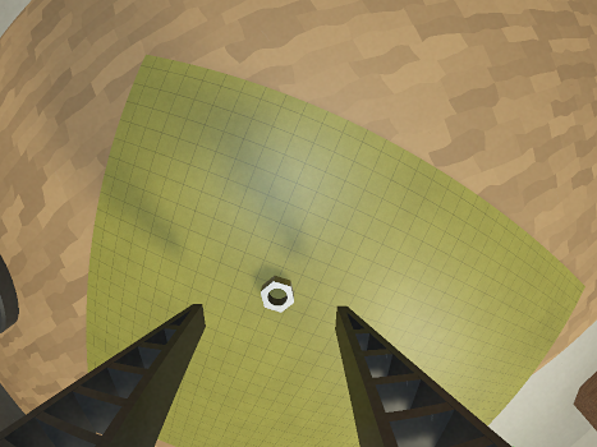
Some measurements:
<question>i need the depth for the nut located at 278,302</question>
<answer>14.7 cm</answer>
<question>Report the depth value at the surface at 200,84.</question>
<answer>12.6 cm</answer>
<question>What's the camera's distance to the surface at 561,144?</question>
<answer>13.4 cm</answer>
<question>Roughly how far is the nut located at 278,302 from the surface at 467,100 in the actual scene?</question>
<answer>15.8 cm</answer>
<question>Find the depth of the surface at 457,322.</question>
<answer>15.8 cm</answer>
